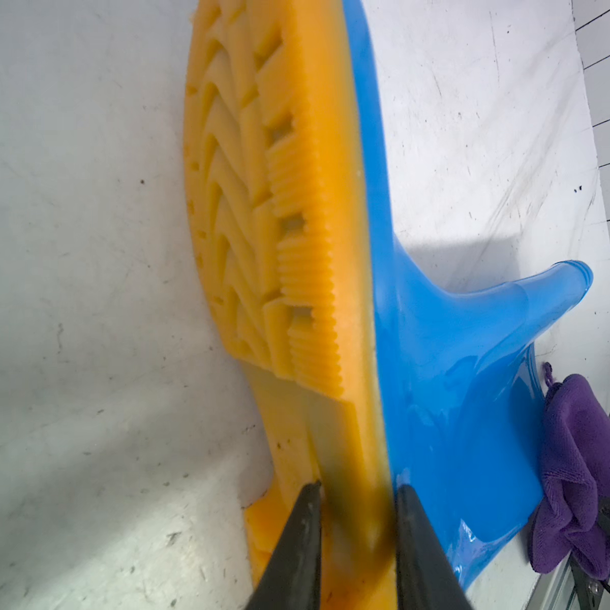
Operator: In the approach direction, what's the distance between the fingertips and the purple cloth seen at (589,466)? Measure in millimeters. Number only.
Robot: 109
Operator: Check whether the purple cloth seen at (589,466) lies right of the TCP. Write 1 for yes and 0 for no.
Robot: 1
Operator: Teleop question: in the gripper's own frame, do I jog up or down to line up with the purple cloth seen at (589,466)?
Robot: down
